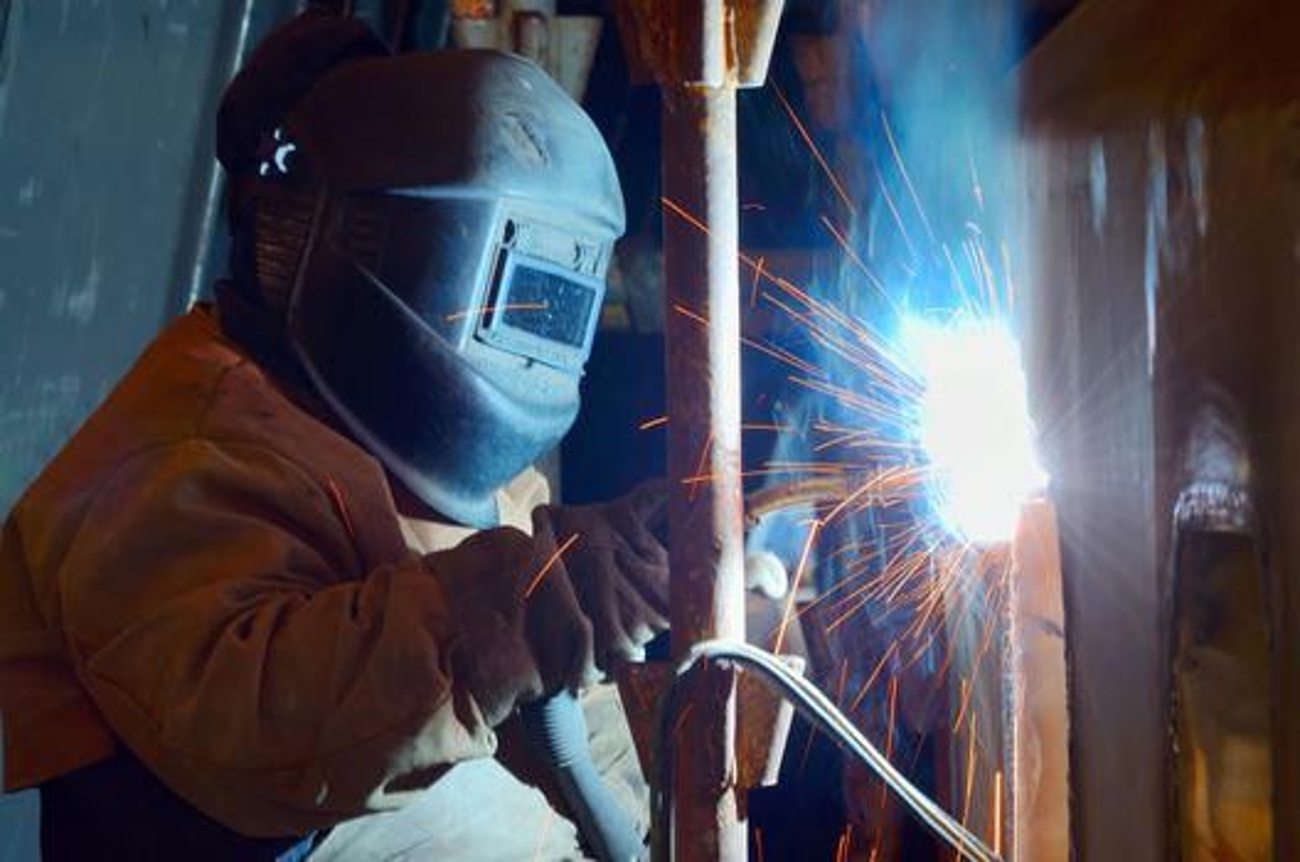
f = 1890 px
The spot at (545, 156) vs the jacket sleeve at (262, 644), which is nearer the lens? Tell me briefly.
The jacket sleeve at (262, 644), it seems.
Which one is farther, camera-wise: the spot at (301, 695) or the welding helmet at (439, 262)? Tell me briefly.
The welding helmet at (439, 262) is further.
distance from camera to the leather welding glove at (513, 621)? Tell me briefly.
1.27 m or so.
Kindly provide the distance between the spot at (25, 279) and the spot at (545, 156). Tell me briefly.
My estimate is 0.55 m.
